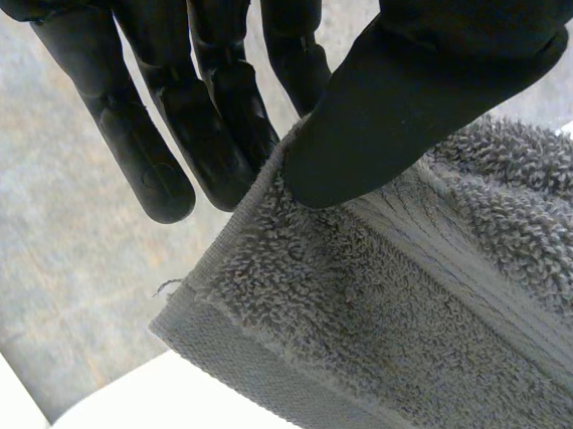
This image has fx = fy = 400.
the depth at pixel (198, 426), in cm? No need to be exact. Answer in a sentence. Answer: The z-distance from the camera to pixel (198, 426) is 41 cm.
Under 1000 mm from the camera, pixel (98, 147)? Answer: yes
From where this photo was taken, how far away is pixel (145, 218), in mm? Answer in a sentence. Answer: Pixel (145, 218) appears at a camera distance of 607 mm.
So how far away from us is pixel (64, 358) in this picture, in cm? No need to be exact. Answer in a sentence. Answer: The z-distance from the camera to pixel (64, 358) is 60 cm.
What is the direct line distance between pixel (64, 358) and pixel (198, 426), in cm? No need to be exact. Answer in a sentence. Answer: The distance separating pixel (64, 358) and pixel (198, 426) is roughly 32 cm.
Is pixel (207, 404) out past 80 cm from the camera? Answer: no
